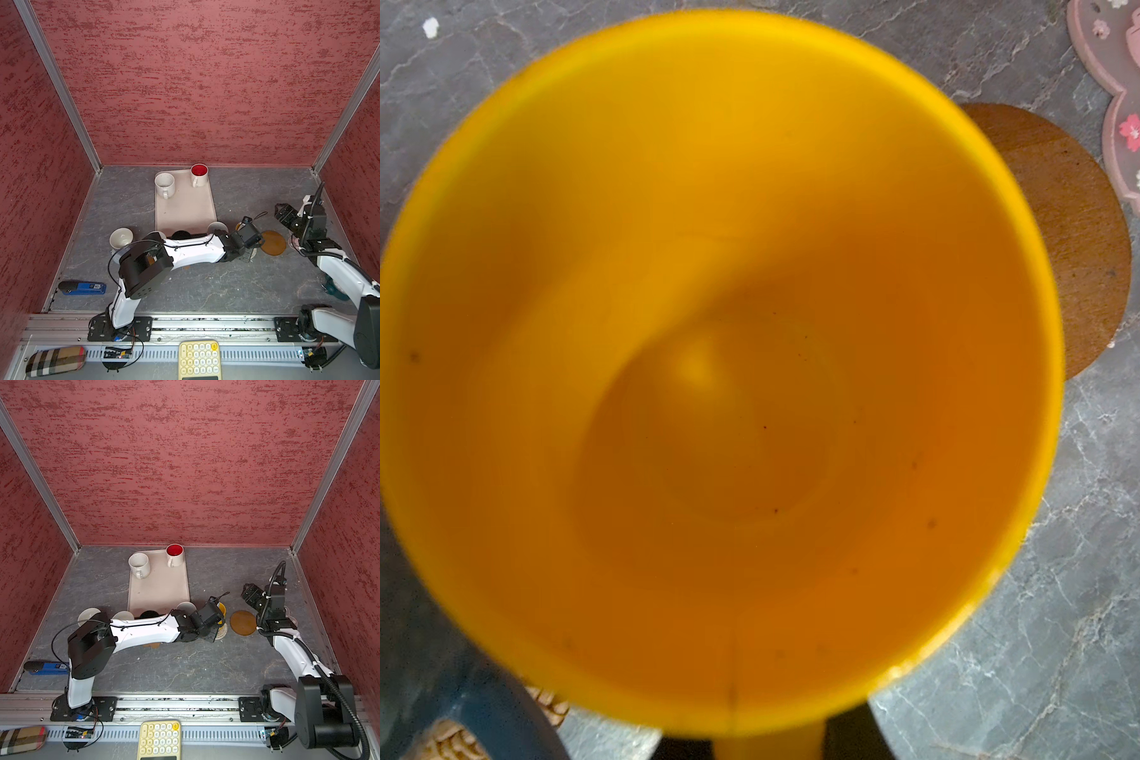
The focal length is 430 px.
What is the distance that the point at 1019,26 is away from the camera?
0.616ft

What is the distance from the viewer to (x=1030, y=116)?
171 mm

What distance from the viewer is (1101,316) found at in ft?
0.539

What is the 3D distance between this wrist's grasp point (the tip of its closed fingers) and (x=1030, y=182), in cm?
17.9

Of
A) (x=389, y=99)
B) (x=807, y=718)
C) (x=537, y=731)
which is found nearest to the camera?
(x=807, y=718)

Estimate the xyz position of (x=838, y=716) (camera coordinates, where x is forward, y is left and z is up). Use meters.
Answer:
(0.062, -0.011, -0.045)

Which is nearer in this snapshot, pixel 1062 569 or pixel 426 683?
pixel 426 683

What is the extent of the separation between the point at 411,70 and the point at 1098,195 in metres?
0.266

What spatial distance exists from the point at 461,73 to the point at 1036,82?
0.235m

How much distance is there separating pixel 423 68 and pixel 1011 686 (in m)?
0.301

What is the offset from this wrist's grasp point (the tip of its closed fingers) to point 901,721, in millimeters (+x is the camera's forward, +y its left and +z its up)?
(57, -49, -63)

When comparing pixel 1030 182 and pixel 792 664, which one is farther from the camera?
pixel 1030 182

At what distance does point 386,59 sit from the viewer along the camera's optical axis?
0.156m

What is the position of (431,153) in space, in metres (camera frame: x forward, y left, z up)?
(0.154, 0.117, 0.075)

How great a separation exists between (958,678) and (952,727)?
0.050 feet

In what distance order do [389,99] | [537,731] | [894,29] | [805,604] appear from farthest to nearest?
[894,29] > [389,99] > [537,731] > [805,604]

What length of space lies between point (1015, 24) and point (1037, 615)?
23.5 cm

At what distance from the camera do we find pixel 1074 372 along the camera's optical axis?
161 mm

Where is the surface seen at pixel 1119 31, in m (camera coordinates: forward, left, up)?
(0.192, -0.166, 0.150)

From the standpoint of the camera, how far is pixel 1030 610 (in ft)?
0.527

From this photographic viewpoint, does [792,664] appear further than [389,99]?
No

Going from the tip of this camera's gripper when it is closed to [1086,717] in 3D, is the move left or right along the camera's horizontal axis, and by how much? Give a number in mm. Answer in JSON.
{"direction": "right", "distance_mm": 122}

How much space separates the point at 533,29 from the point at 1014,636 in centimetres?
28.0

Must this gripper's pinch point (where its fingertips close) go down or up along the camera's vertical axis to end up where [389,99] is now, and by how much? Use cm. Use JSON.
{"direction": "up", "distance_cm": 14.4}

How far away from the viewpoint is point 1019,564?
0.531 feet

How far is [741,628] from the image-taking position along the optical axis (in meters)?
0.072

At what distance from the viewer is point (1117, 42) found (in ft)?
0.627
